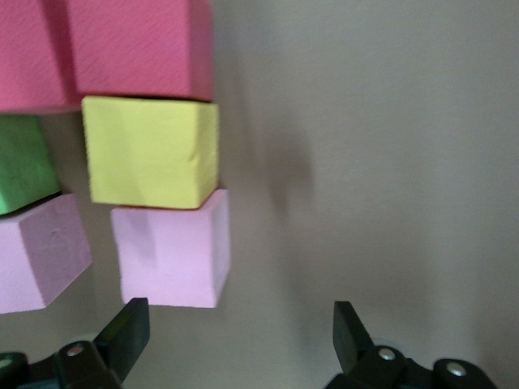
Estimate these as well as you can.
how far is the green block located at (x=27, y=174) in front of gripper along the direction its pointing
5.0 cm
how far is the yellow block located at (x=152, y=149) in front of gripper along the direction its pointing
1.2 cm
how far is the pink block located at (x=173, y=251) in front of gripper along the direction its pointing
2.3 cm
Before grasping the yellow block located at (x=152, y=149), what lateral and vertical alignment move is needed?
4.9 cm left, 8.8 cm up
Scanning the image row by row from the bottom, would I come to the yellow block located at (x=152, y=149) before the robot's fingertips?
no
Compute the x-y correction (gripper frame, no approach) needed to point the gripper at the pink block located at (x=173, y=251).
4.2 cm left, 2.9 cm up
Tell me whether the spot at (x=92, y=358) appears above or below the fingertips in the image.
below
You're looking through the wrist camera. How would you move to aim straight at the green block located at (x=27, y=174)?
14.6 cm left, 7.4 cm up
